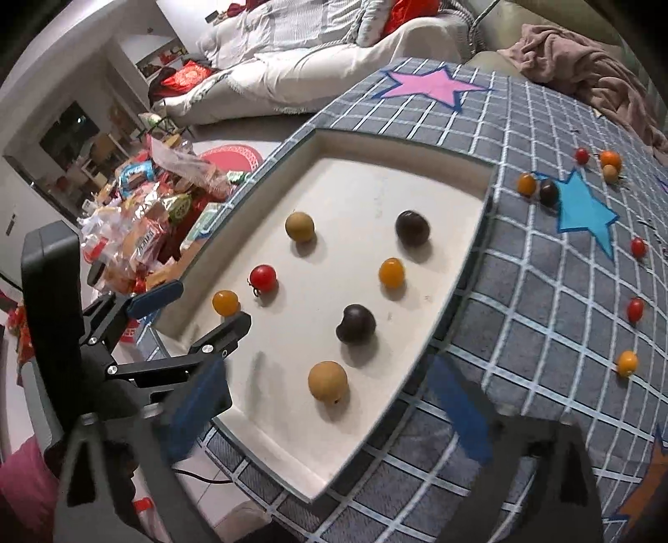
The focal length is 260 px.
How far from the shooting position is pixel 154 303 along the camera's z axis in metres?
0.180

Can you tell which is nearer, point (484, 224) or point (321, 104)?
point (484, 224)

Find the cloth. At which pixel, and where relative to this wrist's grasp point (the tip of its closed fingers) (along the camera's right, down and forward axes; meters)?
(543,293), offset (0.168, -0.031, 0.020)

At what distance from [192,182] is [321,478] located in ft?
2.358

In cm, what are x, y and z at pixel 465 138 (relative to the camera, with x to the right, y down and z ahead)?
(16.6, -17.8, 24.1)

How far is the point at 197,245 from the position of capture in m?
0.274

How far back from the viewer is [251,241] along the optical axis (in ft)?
0.829

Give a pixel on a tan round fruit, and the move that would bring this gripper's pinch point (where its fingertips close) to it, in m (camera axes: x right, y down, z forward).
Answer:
(328, 381), offset (-0.001, 0.021, 0.019)

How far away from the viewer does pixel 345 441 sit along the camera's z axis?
0.493 ft

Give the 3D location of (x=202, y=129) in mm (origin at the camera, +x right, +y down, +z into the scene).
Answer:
(-1269, -1575, 2014)

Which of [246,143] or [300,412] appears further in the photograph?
[246,143]

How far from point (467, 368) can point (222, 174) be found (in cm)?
71.8

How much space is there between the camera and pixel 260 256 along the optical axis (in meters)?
0.239

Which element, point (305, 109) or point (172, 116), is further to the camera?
point (172, 116)

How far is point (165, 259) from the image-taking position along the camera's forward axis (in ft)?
1.704

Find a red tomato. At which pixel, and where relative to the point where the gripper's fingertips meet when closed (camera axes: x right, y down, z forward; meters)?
[263,277], offset (-0.053, -0.044, 0.074)

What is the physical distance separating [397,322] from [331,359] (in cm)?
5.3

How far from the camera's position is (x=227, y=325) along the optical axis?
0.158 meters

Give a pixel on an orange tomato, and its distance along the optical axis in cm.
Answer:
[226,303], 20.7 cm

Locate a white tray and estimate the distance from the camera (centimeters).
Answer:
(359, 188), 24.1 centimeters

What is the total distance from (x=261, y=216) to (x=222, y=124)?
7.475 feet

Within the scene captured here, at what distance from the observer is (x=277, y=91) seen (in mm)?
1053
